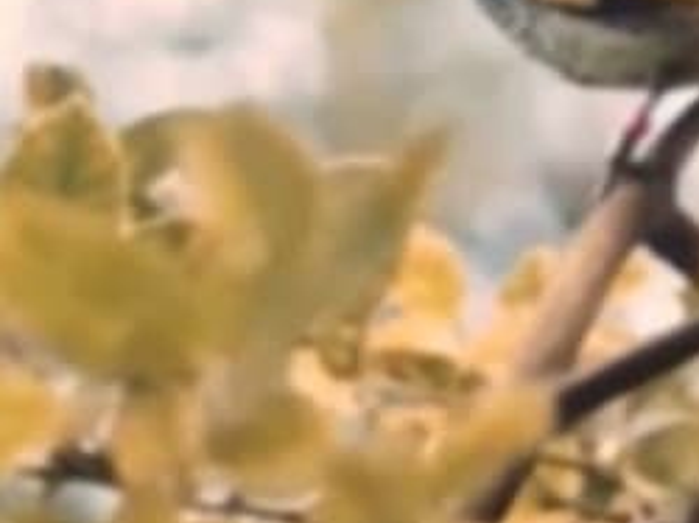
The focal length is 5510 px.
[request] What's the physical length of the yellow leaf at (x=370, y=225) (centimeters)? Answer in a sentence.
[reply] The estimated length of the yellow leaf at (x=370, y=225) is 5.0 centimeters.
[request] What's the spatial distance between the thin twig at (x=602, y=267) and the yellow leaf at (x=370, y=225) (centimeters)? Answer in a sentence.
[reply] The estimated distance from the yellow leaf at (x=370, y=225) to the thin twig at (x=602, y=267) is 46.4 centimeters.
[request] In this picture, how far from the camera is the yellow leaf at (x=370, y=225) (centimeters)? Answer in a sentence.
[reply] The z-distance from the camera to the yellow leaf at (x=370, y=225) is 135.7 centimeters.
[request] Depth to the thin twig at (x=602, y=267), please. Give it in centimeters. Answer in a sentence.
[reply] From the viewpoint of this photo, the thin twig at (x=602, y=267) is 181.5 centimeters away.
